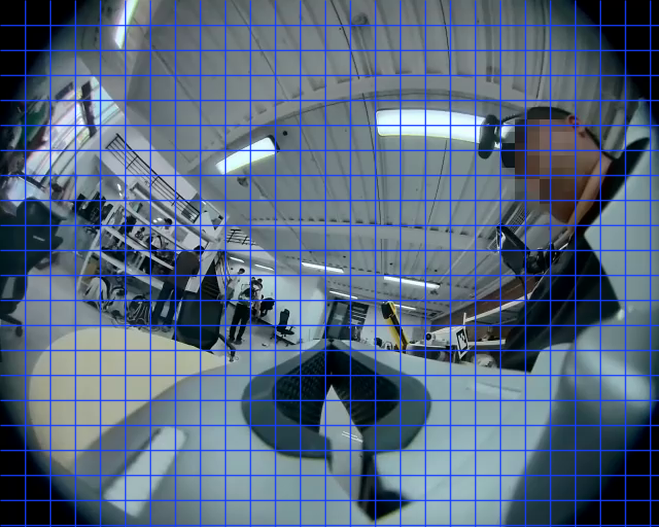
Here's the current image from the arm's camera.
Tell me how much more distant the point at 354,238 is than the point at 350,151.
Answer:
approximately 1.56 meters
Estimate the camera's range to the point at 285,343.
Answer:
approximately 4.77 meters
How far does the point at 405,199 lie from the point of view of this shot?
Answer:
approximately 1.81 meters
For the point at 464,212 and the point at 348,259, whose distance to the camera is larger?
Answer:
the point at 348,259
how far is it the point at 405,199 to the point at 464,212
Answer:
approximately 0.82 meters
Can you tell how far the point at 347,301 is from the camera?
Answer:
approximately 5.52 meters
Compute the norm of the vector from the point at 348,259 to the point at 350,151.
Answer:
approximately 2.82 meters
